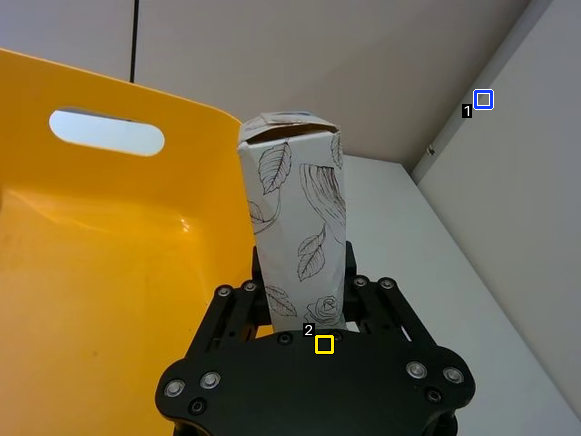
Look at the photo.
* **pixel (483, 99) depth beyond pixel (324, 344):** 386 mm
